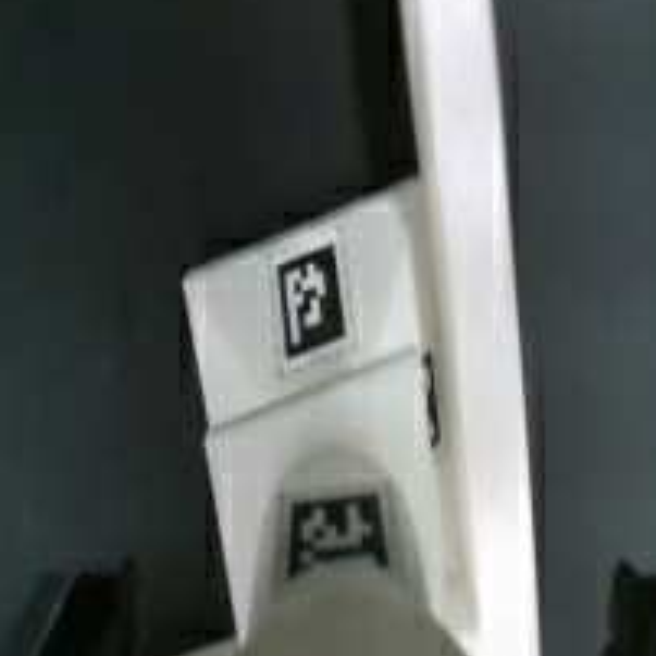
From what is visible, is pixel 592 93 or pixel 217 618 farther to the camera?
pixel 217 618

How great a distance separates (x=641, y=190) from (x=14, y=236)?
0.735 feet

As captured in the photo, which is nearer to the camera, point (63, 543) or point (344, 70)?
point (344, 70)

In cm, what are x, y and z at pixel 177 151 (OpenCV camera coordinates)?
(-5.2, -3.4, 18.1)

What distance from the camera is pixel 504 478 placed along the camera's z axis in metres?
0.168

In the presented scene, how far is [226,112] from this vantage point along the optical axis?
0.589ft

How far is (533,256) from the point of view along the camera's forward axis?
0.619ft

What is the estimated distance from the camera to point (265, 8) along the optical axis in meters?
0.175

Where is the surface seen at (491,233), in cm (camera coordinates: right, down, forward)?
(5.0, -1.6, 15.5)

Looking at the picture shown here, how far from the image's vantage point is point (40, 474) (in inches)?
7.74

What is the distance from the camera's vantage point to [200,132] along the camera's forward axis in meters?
0.180

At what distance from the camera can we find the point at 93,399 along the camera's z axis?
0.193 m

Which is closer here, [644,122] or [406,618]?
[406,618]

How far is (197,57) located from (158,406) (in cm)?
7.3

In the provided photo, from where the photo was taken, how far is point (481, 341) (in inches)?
6.33

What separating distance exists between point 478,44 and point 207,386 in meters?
0.108

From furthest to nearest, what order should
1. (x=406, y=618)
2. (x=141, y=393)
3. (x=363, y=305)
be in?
1. (x=141, y=393)
2. (x=363, y=305)
3. (x=406, y=618)

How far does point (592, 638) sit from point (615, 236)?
0.095 metres

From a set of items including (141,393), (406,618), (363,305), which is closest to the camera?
(406,618)

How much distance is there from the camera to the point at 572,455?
201 mm

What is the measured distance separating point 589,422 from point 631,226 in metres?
0.044

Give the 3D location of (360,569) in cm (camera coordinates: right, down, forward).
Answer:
(0.6, 2.5, 9.5)

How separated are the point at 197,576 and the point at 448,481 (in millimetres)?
100
